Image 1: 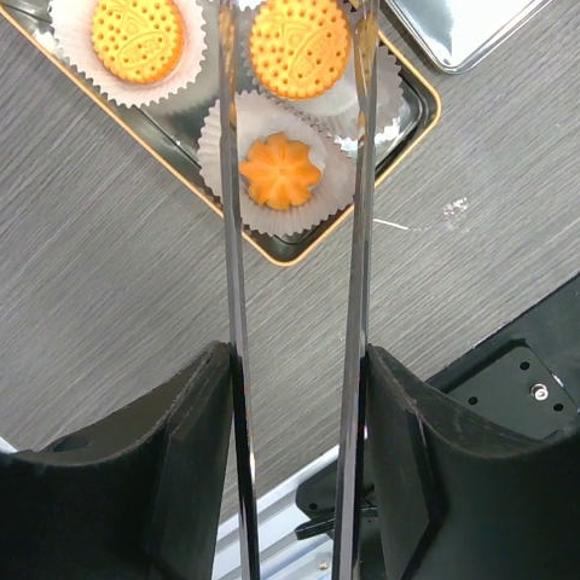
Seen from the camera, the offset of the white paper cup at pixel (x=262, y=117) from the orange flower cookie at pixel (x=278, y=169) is 0.8 cm to the left, 2.7 cm up and 0.6 cm back.
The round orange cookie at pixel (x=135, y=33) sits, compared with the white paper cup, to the left in the photo.
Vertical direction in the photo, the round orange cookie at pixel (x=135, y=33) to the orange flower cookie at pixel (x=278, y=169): down.
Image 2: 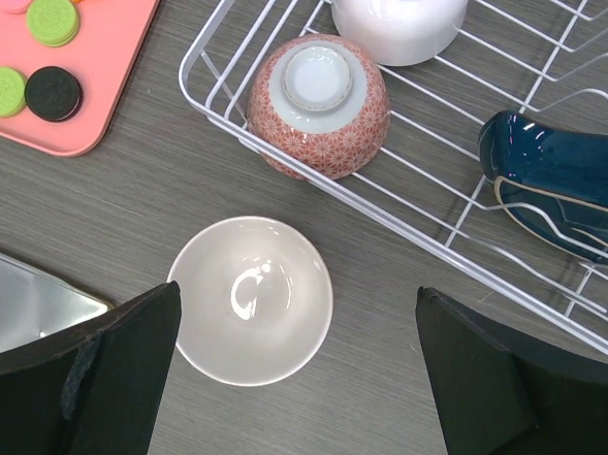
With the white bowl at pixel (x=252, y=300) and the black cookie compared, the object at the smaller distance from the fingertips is the white bowl.
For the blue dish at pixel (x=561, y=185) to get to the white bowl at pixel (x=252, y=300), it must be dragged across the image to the left.
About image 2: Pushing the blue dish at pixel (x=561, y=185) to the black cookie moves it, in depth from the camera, farther
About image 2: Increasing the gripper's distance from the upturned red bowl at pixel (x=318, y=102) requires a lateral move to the left.
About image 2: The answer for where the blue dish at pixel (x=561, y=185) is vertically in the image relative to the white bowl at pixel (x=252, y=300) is up.
